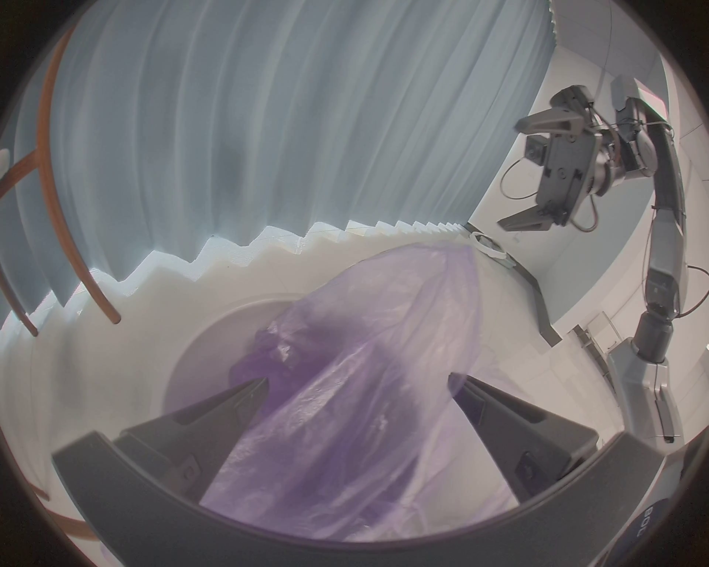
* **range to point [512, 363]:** 608 millimeters
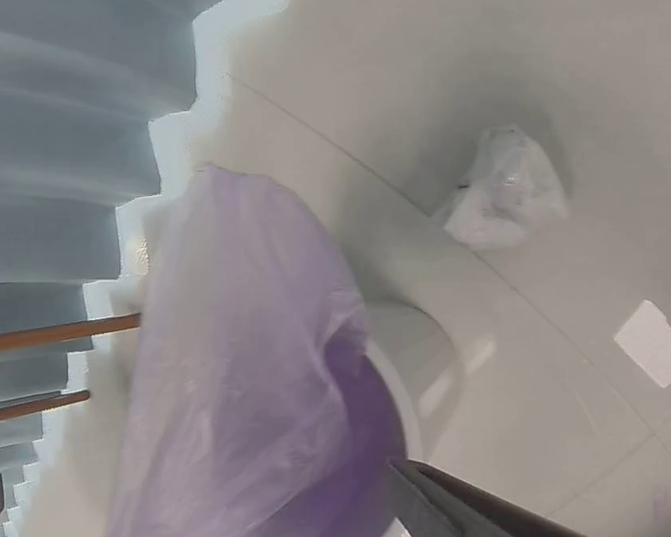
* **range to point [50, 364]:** 769 millimeters
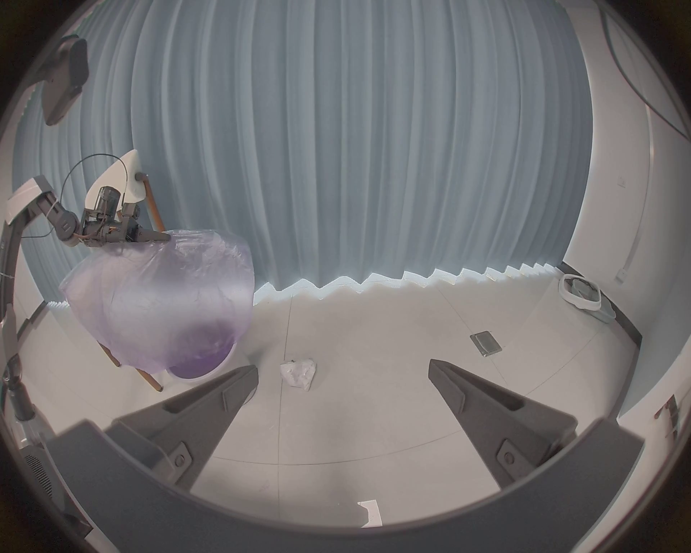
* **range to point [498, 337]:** 618 millimeters
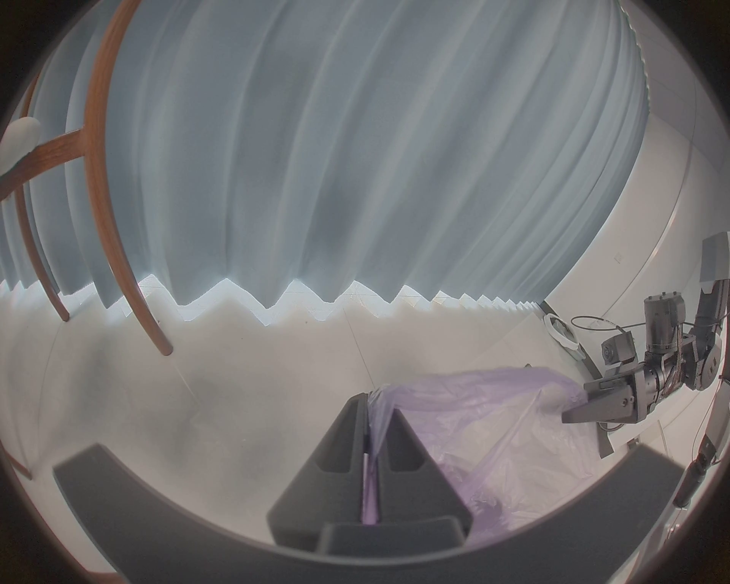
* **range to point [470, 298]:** 996 millimeters
